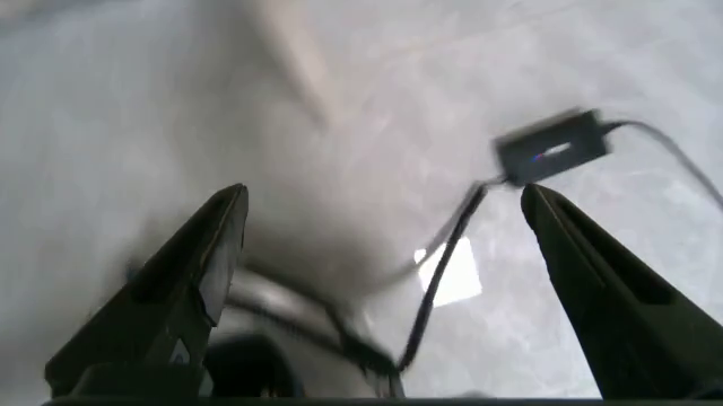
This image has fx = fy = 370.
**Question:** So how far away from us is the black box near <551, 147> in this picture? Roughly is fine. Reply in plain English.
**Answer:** In this image, the depth of the black box near <551, 147> is roughly 0.79m.

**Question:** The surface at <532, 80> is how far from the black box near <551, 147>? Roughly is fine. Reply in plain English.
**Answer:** Between the black box near <551, 147> and the surface at <532, 80>, the distance is 0.16m.

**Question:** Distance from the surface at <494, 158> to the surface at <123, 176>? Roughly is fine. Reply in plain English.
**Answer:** The direct distance between the surface at <123, 176> and the surface at <494, 158> works out to 0.84m.

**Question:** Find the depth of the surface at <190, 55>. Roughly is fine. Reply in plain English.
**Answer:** The distance from the camera to the surface at <190, 55> is 0.82m.

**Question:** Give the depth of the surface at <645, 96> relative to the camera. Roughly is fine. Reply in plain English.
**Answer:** Along the camera's viewing axis, the surface at <645, 96> is 0.81m out.

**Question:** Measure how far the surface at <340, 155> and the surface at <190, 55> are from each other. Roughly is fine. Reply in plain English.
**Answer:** A straight line from the surface at <340, 155> to the surface at <190, 55> would be 0.41m long.

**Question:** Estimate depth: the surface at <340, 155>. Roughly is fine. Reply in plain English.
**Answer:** Judging by eye, the surface at <340, 155> is 0.82m from the camera.

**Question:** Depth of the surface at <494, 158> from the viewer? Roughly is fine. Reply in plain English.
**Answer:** The distance from the camera to the surface at <494, 158> is 0.82m.

